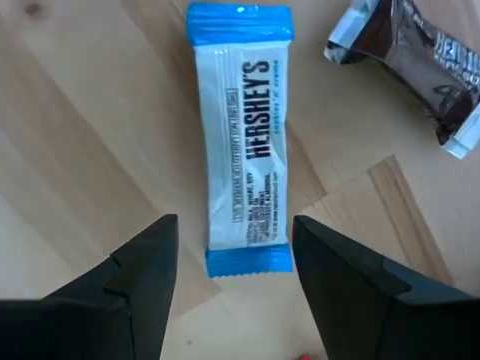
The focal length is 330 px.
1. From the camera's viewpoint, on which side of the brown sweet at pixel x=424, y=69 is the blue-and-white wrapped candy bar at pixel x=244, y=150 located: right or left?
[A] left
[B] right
A
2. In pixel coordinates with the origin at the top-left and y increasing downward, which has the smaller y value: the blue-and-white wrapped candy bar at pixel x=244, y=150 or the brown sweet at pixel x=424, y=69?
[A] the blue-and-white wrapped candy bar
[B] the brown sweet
B
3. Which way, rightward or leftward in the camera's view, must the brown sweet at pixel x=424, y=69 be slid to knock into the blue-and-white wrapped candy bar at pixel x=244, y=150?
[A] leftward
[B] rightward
A
